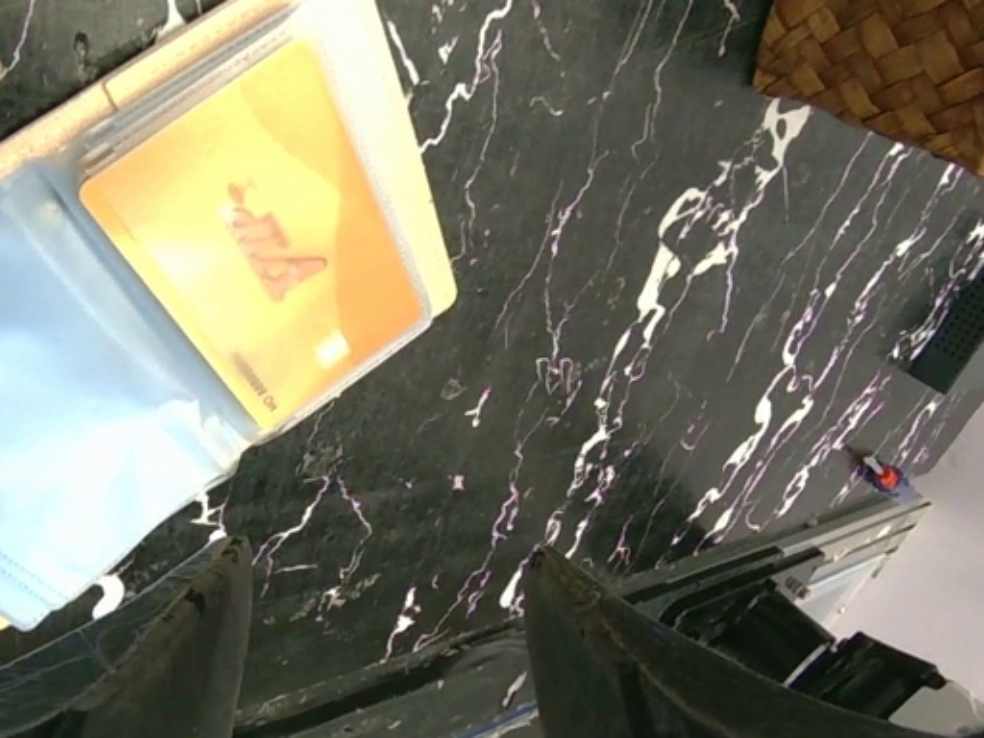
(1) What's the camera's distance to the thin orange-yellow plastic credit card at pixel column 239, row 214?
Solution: It's 177mm away.
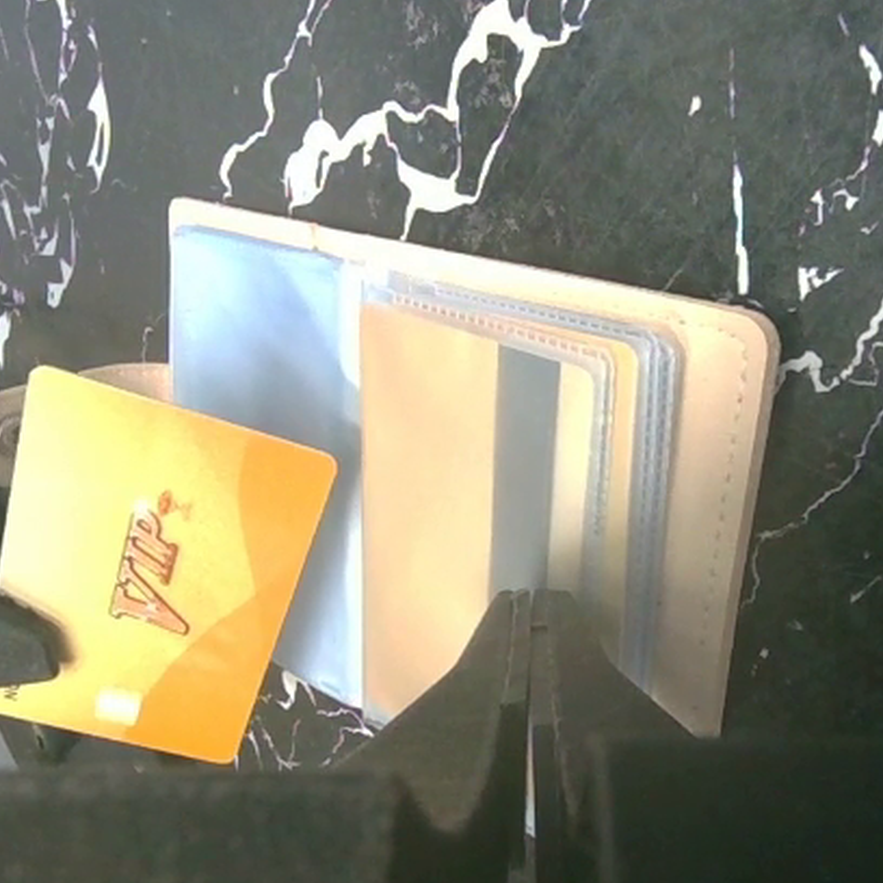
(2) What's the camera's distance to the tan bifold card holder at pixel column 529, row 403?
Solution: It's 149mm away.
